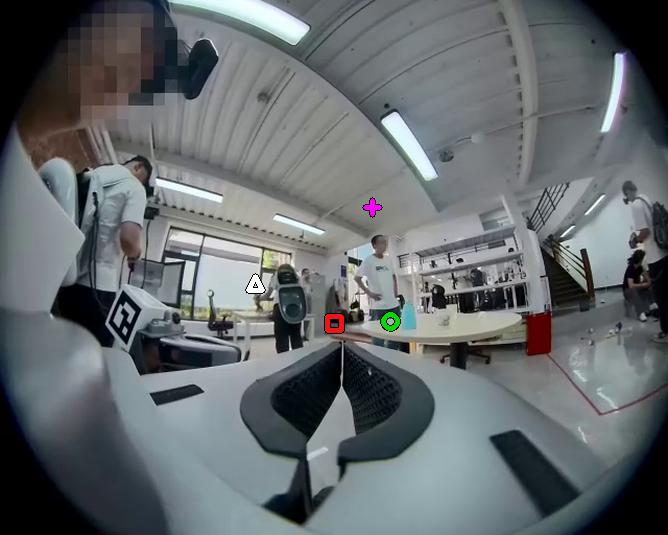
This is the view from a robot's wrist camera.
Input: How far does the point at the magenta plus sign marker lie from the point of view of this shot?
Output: 3.27 m
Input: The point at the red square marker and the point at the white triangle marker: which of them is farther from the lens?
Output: the point at the red square marker
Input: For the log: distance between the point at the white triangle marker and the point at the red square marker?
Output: 2.80 m
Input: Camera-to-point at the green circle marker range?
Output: 1.15 m
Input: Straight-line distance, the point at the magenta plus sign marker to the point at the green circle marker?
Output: 2.74 m
